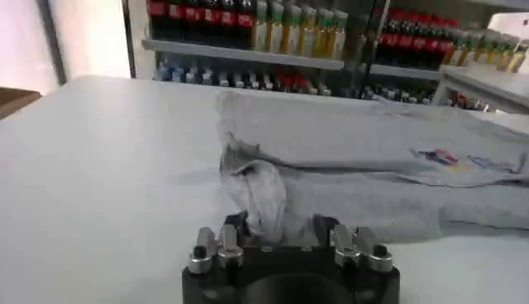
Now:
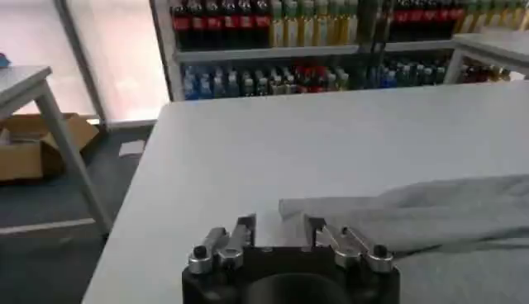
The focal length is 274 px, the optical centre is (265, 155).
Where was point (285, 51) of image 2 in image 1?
[267, 56]
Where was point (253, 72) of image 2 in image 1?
[230, 74]
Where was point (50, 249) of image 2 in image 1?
out of view
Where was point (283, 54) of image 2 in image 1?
[264, 58]
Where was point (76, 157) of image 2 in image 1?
hidden
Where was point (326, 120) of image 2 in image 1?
[269, 118]
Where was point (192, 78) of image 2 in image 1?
[163, 71]
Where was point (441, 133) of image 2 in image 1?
[405, 152]
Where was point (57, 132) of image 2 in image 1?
out of view
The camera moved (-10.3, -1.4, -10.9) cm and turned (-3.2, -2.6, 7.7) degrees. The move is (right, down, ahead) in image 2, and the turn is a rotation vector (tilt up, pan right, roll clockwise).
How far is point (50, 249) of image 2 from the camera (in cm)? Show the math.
Same point in image 1: out of view, so can't triangulate
Depth by eye ≈ 117.9 cm
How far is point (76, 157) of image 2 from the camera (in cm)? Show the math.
Same point in image 1: hidden, so can't triangulate
Depth by eye ≈ 100.5 cm
